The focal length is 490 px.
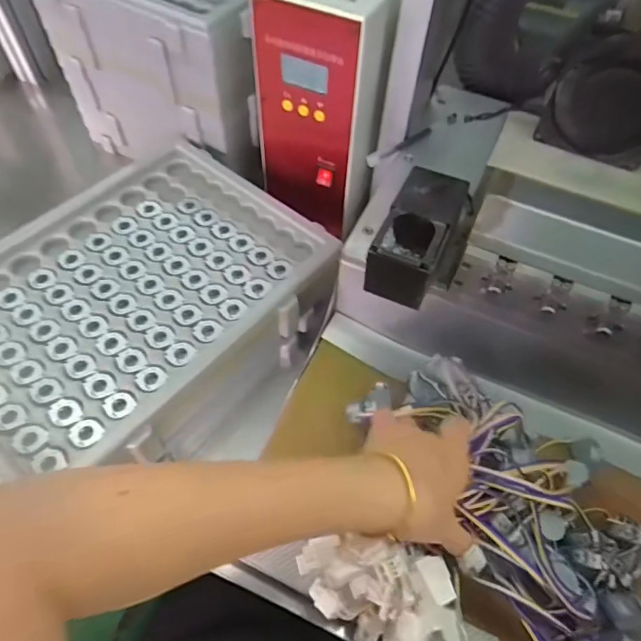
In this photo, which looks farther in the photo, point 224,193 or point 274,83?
point 224,193

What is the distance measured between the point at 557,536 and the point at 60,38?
826 mm

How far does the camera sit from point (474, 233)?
412 millimetres

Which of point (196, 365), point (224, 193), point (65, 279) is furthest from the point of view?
point (224, 193)

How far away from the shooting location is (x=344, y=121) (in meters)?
0.524

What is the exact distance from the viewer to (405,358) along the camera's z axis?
52.8 centimetres

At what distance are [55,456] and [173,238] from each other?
0.265 m

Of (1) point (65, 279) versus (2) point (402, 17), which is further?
(1) point (65, 279)

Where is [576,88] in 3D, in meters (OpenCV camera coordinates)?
(0.212, -0.192, 0.402)

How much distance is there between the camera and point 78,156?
0.980 m

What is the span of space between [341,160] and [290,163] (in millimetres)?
75

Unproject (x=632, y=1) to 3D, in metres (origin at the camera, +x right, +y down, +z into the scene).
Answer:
(0.335, -0.343, 0.520)

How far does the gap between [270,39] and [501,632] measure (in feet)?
1.921

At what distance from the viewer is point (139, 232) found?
564mm

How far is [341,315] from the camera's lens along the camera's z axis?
54.9cm

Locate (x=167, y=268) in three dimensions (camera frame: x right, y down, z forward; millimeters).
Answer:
(-169, -57, 536)

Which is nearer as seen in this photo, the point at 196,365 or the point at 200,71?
the point at 196,365

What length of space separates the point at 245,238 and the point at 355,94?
0.196 metres

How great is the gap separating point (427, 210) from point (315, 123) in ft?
0.670

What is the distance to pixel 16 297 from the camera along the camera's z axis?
50.7 cm

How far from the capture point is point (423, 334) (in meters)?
0.529

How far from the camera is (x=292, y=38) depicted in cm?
48.0

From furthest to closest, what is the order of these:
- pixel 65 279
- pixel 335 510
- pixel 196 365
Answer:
pixel 65 279, pixel 196 365, pixel 335 510
